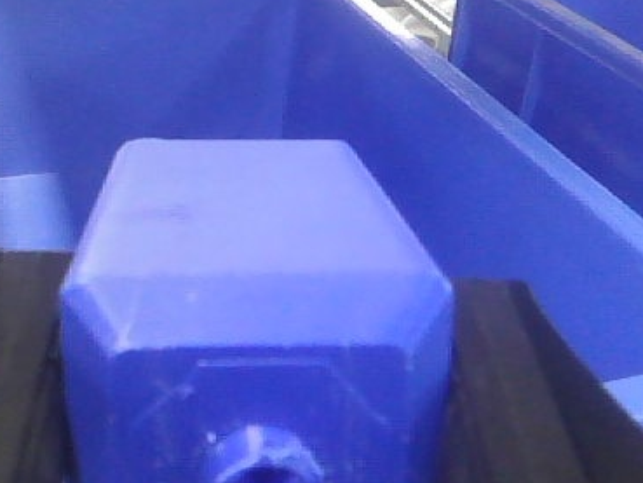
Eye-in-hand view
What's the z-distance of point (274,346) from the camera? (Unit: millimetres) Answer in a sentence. From the lens, point (274,346) is about 89 millimetres away.
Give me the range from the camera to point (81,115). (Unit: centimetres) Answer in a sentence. The distance from the camera to point (81,115) is 65.3 centimetres.
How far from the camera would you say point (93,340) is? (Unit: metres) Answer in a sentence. The estimated depth of point (93,340) from the camera is 0.091 metres.
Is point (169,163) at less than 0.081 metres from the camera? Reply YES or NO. NO.
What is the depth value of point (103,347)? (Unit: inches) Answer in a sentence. The camera is separated from point (103,347) by 3.5 inches.
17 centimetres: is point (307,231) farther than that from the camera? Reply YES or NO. NO.
